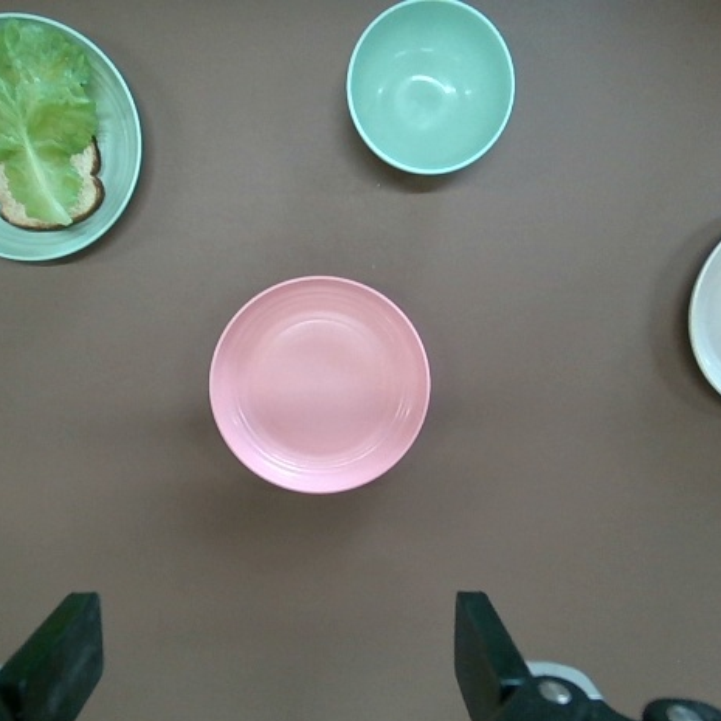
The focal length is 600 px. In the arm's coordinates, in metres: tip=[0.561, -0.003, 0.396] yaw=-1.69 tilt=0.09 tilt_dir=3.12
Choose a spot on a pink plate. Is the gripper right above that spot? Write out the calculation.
Pink plate: at (318, 372)
Going straight down, the gripper lands at: (303, 369)
Error right in the picture ~ 0.014 m
Error up in the picture ~ -0.004 m
Picture right, in the arm's axes = (cos(yaw), sin(yaw)) = (cos(-1.69), sin(-1.69)) = (-0.119, -0.993)
Picture up, in the arm's axes = (-sin(yaw), cos(yaw)) = (0.993, -0.119)
Move = error right * picture right + error up * picture up = 0.014 * (-0.119, -0.993) + (-0.004) * (0.993, -0.119) = (-0.006, -0.013) m
New position = tip + move = (0.561, -0.003) + (-0.006, -0.013) = (0.555, -0.016) m
Distance to move = sqrt((-0.006)**2 + (-0.013)**2) = 0.014 m
Lined up (within 0.02 m)? 0.014 < 0.02, so yes
